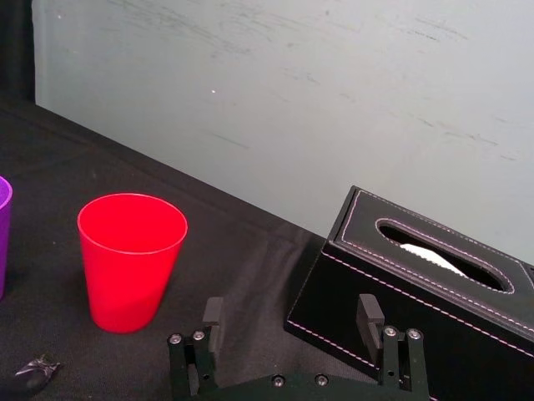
What's your best estimate of how long the red cup is in centimeters?
Answer:
About 9.2 centimeters.
For a two-finger grasp, how wide is the red cup in centimeters?
Answer:
About 5.6 centimeters.
